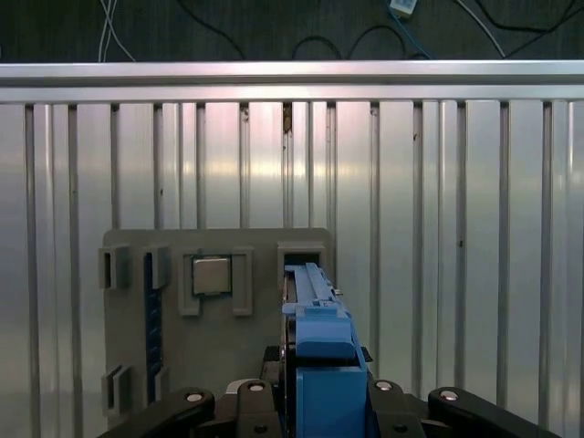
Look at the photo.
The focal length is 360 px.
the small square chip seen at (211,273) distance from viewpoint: 31.8 cm
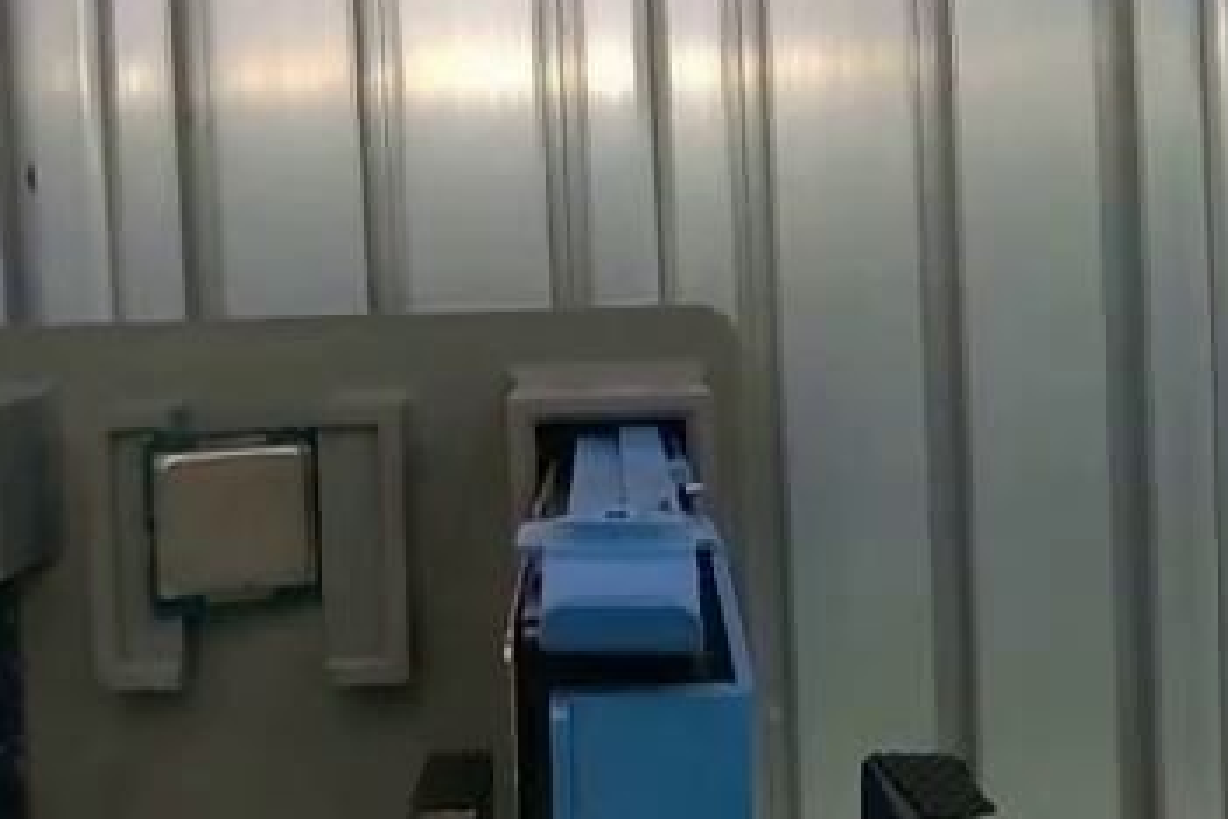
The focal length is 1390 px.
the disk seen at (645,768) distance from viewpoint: 14.2 cm
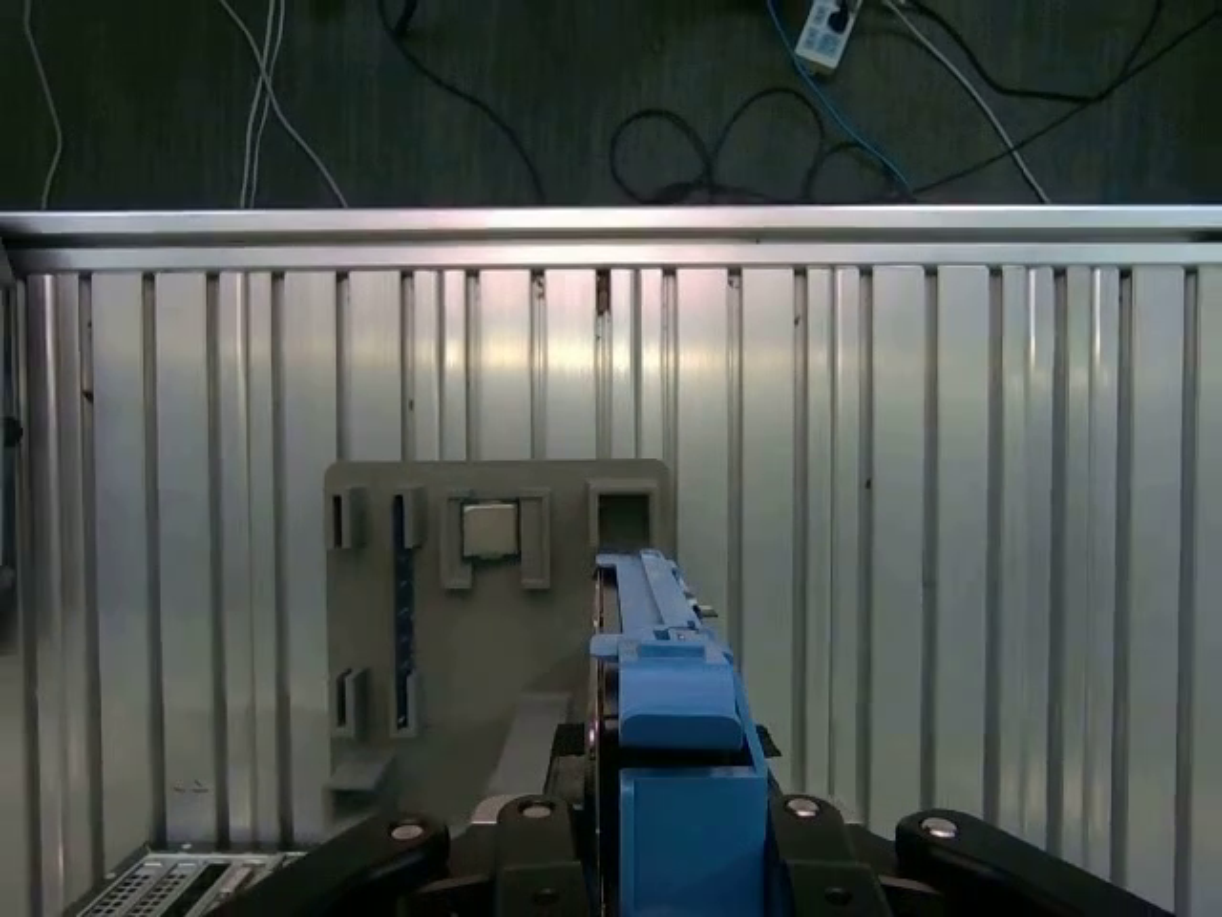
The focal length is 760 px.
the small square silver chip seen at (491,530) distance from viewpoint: 44.8 cm
